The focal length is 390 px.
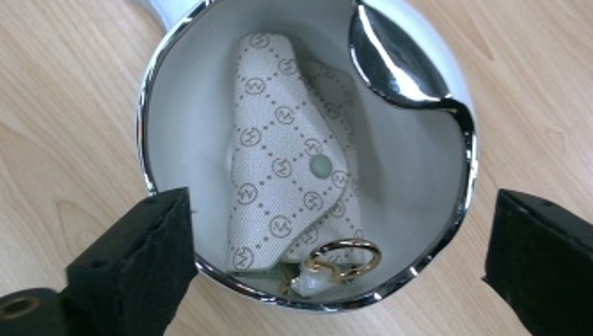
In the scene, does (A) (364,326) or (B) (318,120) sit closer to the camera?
(B) (318,120)

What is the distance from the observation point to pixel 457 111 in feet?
0.42

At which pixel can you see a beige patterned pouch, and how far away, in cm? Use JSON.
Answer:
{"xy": [286, 169], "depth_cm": 15.6}

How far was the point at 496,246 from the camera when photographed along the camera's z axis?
0.09 metres

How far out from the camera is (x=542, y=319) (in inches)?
3.00

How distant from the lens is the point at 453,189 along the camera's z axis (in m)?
0.14

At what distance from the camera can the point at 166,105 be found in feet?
0.52

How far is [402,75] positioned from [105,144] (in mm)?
172

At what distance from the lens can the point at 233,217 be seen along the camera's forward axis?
0.15m

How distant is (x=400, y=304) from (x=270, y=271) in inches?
4.61

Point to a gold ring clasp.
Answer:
(343, 258)

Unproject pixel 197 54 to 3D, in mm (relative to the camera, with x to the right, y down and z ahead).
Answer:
(-42, -48, 168)

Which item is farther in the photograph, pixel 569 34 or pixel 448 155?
pixel 569 34

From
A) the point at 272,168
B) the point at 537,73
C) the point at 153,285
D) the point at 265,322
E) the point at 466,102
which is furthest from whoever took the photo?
the point at 537,73

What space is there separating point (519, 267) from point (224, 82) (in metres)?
0.15

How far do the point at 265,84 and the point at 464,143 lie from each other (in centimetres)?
8.4

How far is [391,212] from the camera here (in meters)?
0.17

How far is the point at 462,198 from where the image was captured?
0.445ft

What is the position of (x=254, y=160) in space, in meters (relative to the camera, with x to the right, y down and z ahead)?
(-0.016, -0.003, 0.154)
